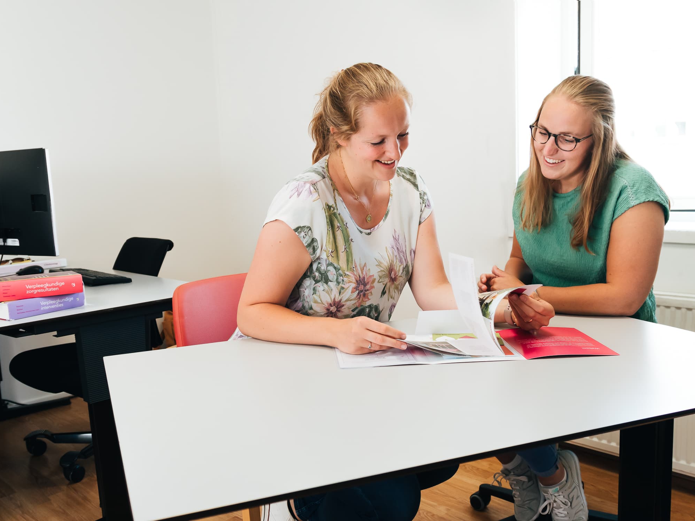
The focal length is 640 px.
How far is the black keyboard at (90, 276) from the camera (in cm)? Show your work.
Opposite edges: (51, 269), (129, 282)
Real size: about 32.3 cm
Size in pixels = sqrt((129 - 51)^2 + (282 - 269)^2) = 79 px
Depth = focal length * real size / size in pixels = 640 * 32.3 / 79 = 261.7 cm
